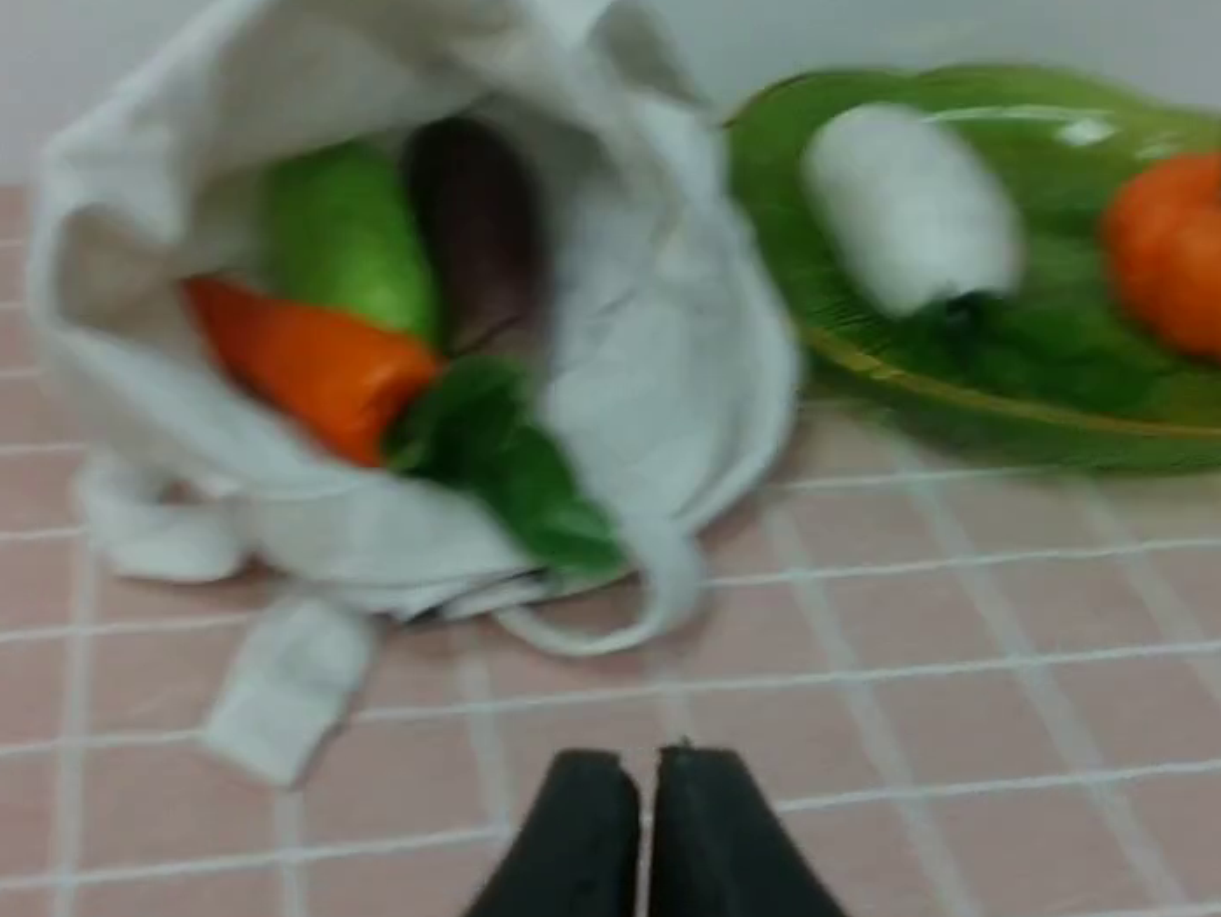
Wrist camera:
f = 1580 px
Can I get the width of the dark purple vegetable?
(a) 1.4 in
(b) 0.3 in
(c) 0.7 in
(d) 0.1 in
(a) 1.4 in
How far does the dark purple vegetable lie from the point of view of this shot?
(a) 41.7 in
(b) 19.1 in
(b) 19.1 in
